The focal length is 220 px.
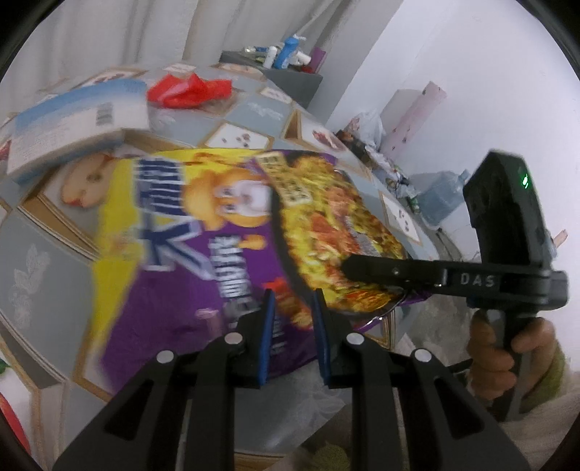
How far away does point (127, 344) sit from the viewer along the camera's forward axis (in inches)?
3.27

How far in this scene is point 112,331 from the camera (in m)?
0.08

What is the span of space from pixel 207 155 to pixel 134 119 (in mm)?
83

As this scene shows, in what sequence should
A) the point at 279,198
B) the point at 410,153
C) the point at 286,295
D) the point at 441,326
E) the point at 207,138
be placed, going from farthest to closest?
the point at 410,153, the point at 441,326, the point at 207,138, the point at 279,198, the point at 286,295

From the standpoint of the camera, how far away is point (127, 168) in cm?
13.7

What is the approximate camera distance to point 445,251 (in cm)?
129.9

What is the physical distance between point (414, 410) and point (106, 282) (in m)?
0.15

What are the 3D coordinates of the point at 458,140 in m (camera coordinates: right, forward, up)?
(1.169, 1.100, 0.720)

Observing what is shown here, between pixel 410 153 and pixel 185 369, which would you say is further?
pixel 410 153

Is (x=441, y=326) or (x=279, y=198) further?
(x=441, y=326)

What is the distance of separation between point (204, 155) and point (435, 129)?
1647 mm

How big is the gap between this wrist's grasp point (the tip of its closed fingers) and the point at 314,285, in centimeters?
1.8

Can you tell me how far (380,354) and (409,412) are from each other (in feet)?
0.08

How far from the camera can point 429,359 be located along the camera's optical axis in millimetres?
60

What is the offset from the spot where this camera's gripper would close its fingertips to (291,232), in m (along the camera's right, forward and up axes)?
(0.001, 0.019, 0.042)

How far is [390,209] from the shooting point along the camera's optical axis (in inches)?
9.96

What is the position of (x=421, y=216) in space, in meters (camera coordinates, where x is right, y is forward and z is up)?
(0.926, 1.373, 0.187)

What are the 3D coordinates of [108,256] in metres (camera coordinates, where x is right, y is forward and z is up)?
(-0.109, 0.101, -0.008)

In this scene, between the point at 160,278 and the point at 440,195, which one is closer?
the point at 160,278

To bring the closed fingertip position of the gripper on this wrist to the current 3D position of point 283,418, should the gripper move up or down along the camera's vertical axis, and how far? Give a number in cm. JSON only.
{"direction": "down", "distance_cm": 6.1}

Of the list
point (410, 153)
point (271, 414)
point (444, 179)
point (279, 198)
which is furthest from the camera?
point (410, 153)

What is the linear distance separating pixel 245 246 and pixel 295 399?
0.10 m

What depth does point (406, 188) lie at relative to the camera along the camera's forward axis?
1313mm

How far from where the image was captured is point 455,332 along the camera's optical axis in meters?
0.92

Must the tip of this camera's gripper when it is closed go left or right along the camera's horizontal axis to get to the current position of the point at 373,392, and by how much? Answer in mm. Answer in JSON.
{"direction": "right", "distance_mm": 24}

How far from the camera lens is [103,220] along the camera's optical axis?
0.11m

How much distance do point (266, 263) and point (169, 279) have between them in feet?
0.19
